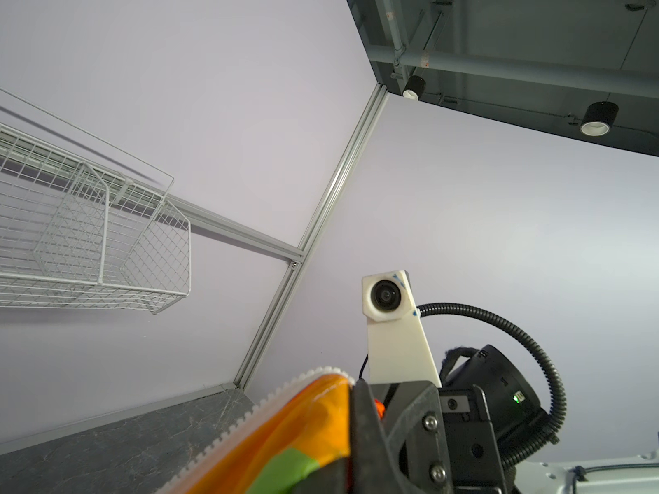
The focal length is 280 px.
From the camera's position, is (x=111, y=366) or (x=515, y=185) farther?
(x=515, y=185)

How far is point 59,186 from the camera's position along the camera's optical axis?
34.7 centimetres

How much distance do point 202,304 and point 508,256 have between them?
2.358ft

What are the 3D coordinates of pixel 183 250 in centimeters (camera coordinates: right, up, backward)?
(-27.2, -0.5, -53.7)

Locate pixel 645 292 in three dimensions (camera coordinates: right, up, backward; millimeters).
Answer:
(638, -86, -528)

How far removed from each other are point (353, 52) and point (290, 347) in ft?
2.57

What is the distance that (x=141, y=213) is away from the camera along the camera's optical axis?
0.43 m

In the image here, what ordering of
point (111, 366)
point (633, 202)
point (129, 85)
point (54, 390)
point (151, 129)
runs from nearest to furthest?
1. point (129, 85)
2. point (151, 129)
3. point (54, 390)
4. point (111, 366)
5. point (633, 202)

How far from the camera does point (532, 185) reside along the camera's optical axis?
0.65 meters

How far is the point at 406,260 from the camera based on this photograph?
737 millimetres

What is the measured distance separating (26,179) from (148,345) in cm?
33.9

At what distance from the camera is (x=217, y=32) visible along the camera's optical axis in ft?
1.47

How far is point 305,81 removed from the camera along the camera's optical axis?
63.5 centimetres

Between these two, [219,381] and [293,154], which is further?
[219,381]

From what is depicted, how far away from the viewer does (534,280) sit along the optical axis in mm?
609

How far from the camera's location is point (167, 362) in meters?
0.62

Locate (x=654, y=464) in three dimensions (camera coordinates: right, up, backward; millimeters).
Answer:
(289, -180, -233)

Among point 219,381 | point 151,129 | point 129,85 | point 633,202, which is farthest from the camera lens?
point 219,381

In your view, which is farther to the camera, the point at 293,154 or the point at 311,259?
the point at 311,259

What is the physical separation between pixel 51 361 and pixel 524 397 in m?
0.63

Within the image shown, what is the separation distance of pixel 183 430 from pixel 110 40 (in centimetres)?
62.6

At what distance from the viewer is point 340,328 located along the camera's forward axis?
2.527 ft

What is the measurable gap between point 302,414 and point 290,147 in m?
0.66
